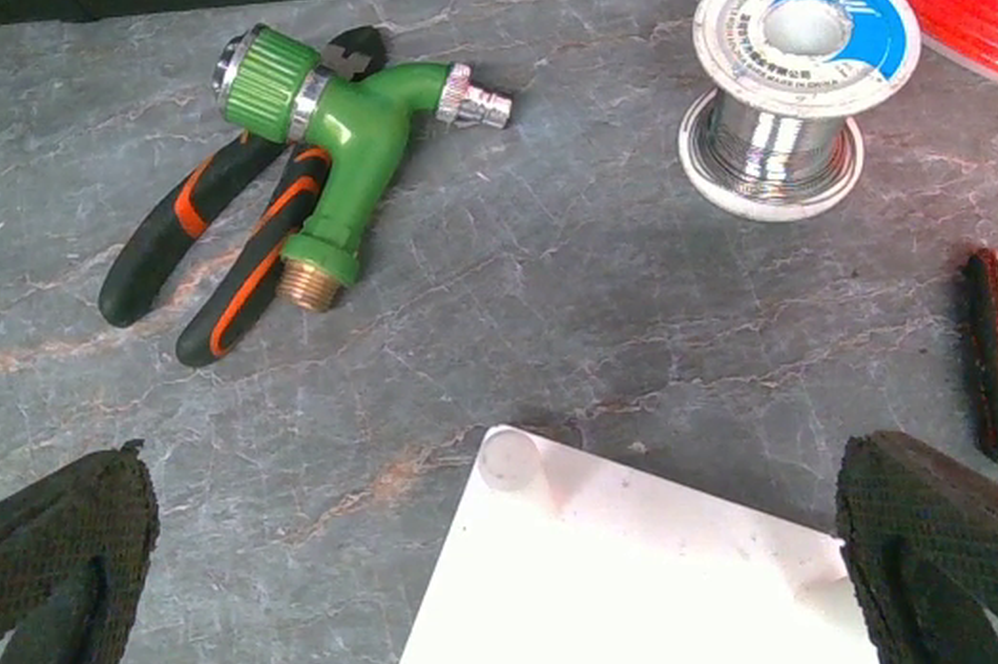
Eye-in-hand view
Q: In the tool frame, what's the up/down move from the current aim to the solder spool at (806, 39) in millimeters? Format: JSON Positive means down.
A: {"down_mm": -23}
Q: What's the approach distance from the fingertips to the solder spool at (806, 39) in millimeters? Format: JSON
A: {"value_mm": 155}
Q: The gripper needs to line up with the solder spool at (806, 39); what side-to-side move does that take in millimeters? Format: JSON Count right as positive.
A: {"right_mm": 98}
